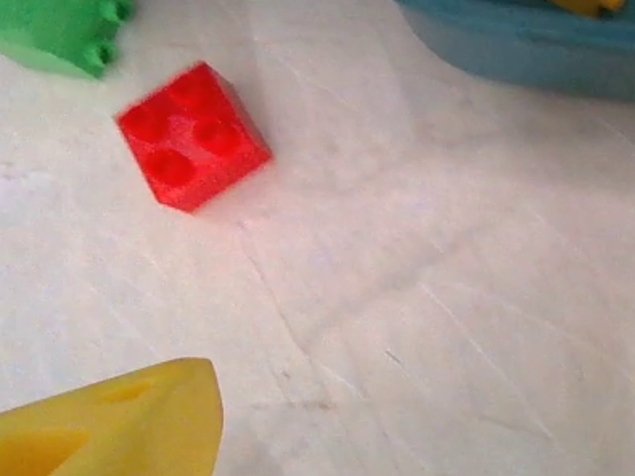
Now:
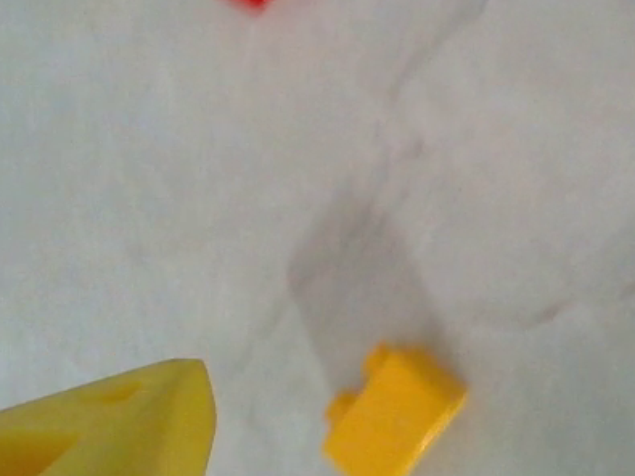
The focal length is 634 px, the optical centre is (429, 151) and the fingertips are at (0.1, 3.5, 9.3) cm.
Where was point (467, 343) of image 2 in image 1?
out of view
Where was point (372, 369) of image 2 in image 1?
out of view
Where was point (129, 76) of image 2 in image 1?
[36, 235]
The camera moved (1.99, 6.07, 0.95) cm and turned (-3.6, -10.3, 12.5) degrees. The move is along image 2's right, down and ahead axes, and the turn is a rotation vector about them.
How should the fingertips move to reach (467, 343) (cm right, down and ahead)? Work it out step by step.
In image 1: out of view, so can't triangulate
Depth by eye ≈ 15.9 cm
Right of the camera = (x - centre x) * depth / focal length = (467 - 429) * 15.9 / 634 = 1.0 cm
Down from the camera = (y - centre y) * depth / focal length = (343 - 151) * 15.9 / 634 = 4.8 cm
From the fingertips = (right, down, depth) - fingertips = (1.0, 4.8, 15.9) - (0.1, 3.5, 9.3) = (0.9, 1.3, 6.6) cm
Between the fingers? no
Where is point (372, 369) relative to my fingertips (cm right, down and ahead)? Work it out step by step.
In image 1: out of view, so can't triangulate
Depth by eye ≈ 16.5 cm
Right of the camera = (x - centre x) * depth / focal length = (372 - 429) * 16.5 / 634 = -1.5 cm
Down from the camera = (y - centre y) * depth / focal length = (369 - 151) * 16.5 / 634 = 5.7 cm
From the fingertips = (right, down, depth) - fingertips = (-1.5, 5.7, 16.5) - (0.1, 3.5, 9.3) = (-1.6, 2.2, 7.2) cm
Between the fingers? no
